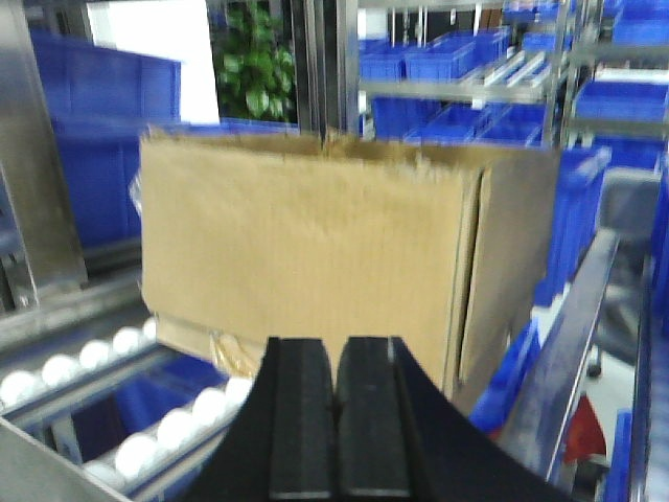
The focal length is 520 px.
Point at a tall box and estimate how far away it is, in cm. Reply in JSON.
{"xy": [315, 246], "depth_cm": 37.3}
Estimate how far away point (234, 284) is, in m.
0.427
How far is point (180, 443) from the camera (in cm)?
40.5
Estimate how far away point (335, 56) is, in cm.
93.1
